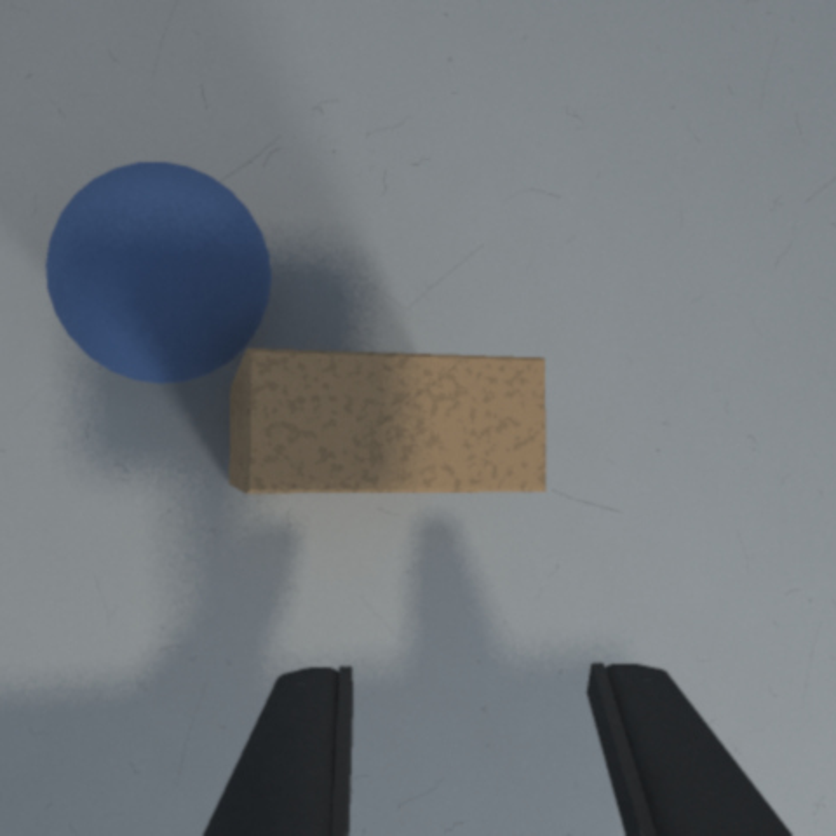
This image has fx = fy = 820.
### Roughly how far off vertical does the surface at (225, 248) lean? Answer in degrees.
55°.

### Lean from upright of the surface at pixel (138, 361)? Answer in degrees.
26°.

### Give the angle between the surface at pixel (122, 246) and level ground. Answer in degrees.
16°.

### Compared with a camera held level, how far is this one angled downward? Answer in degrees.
74°.

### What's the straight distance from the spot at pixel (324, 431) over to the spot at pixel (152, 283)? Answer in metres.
0.06 meters.

